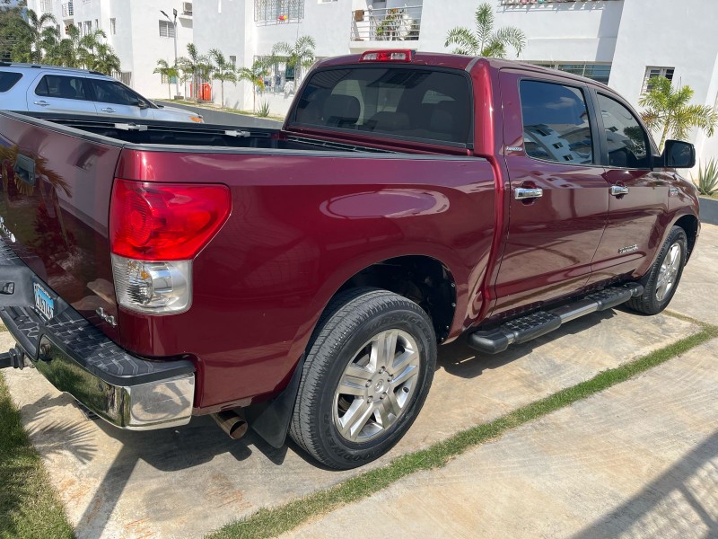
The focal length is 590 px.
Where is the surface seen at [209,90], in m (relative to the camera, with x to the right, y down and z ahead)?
(-9.11, -10.92, 36.22)

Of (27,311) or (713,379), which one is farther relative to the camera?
(713,379)

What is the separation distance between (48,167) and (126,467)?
1.42 meters

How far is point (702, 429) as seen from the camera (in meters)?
3.59

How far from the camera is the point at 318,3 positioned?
2766cm

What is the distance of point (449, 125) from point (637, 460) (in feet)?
6.93

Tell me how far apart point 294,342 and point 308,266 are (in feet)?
1.07

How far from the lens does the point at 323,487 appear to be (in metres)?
2.78

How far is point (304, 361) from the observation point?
2.53 metres

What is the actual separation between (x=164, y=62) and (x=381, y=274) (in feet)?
136

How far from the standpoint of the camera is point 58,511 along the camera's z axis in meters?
2.49

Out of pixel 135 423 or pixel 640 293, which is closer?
pixel 135 423

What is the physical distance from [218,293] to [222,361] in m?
0.28

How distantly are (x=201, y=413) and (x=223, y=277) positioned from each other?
1.93 feet

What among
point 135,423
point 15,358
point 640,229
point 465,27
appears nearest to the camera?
point 135,423

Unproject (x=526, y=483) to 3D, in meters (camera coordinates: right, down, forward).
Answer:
(0.83, 1.06, 2.95)

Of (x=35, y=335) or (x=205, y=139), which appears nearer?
(x=35, y=335)

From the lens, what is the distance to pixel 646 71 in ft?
50.6

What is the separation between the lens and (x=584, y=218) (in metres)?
3.79

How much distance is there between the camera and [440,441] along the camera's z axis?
3227 mm

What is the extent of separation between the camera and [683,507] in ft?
9.39

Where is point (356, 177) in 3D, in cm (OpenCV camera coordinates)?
(-1, -38, 246)

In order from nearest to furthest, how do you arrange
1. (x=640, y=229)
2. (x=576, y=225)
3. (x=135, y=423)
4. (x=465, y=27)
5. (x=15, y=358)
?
(x=135, y=423), (x=15, y=358), (x=576, y=225), (x=640, y=229), (x=465, y=27)
